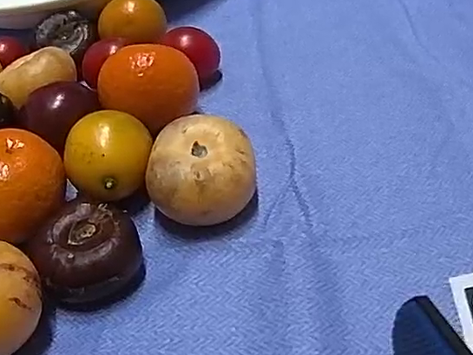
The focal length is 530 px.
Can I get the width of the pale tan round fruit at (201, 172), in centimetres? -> 4.0
